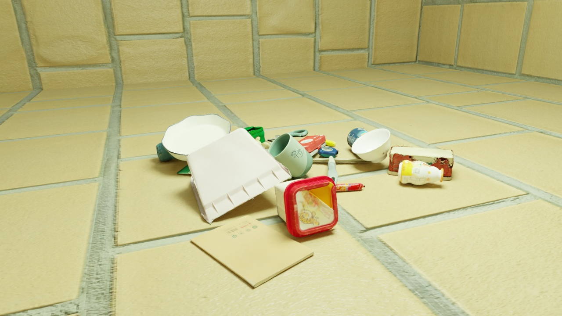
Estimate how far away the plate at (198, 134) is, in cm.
119.6
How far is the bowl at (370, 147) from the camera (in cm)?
116.6
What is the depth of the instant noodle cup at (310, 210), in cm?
85.3
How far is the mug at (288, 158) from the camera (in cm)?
109.2
